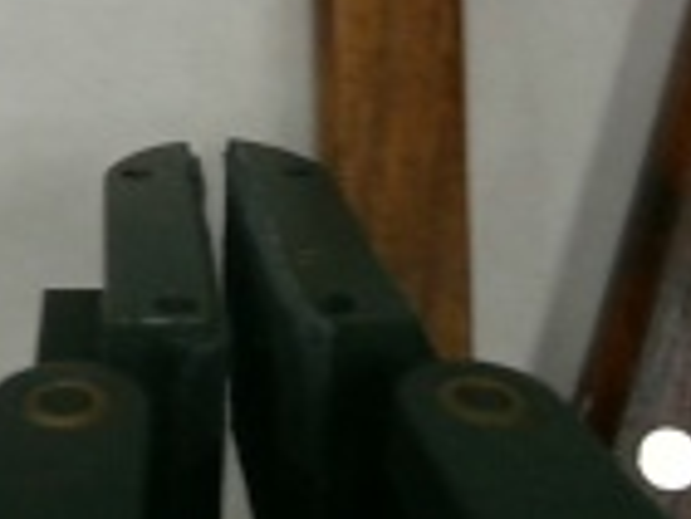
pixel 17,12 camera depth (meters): 0.113
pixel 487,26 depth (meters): 0.126
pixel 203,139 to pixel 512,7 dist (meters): 0.039
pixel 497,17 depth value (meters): 0.126
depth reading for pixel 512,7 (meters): 0.127
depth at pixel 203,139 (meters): 0.117
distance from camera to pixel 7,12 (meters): 0.113
